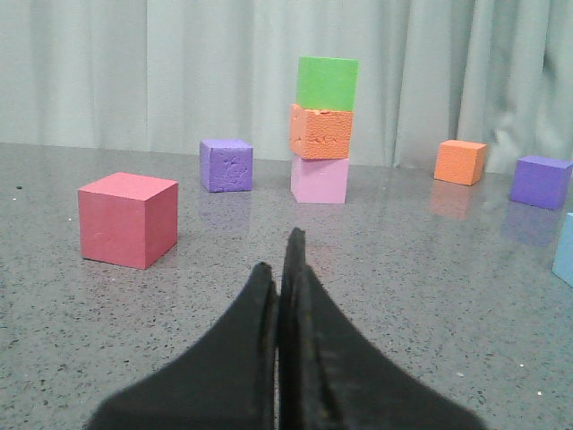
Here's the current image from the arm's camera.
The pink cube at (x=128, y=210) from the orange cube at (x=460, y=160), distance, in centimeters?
53.7 centimeters
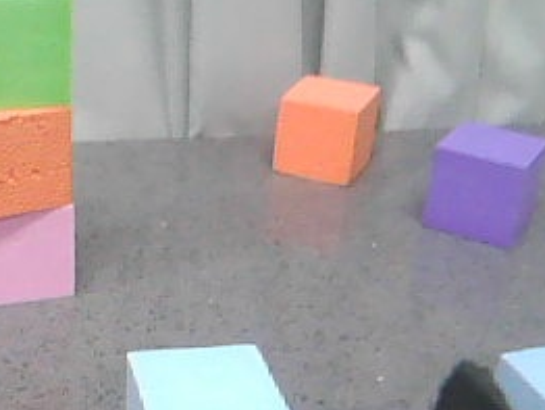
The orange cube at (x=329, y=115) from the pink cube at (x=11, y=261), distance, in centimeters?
28.0 centimeters
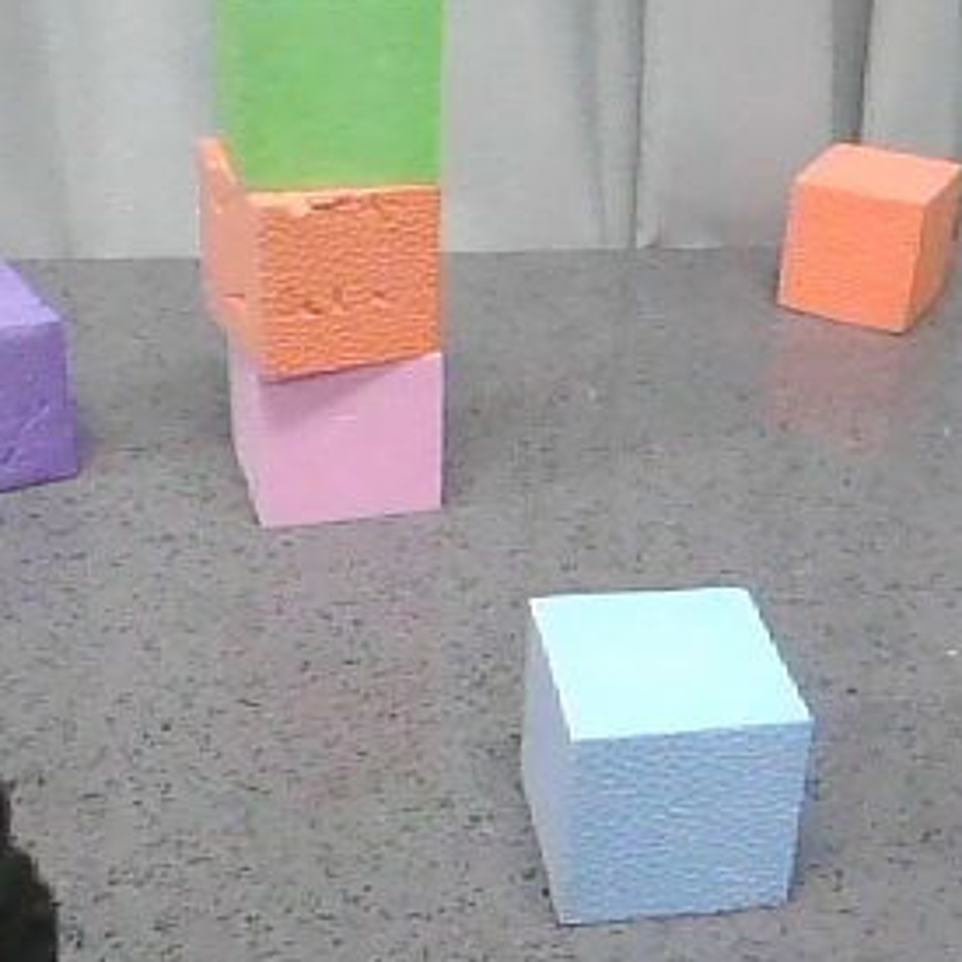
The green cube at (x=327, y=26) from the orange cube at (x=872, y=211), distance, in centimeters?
30.3 centimeters
